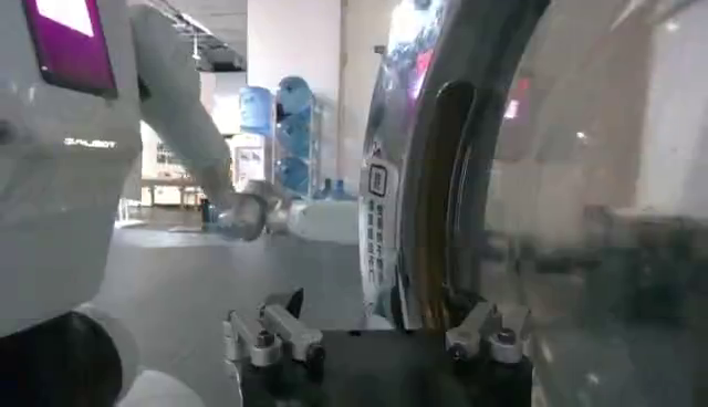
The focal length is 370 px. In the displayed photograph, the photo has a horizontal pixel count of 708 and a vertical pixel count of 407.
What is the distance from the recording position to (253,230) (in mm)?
708

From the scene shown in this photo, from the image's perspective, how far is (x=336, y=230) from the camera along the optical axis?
707mm

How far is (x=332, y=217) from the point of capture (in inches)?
27.66

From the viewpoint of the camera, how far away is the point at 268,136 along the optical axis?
7.286 feet
